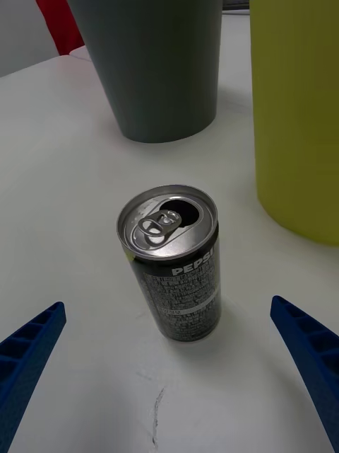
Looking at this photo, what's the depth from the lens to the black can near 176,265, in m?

About 0.128m

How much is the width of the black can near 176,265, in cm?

About 4.8cm

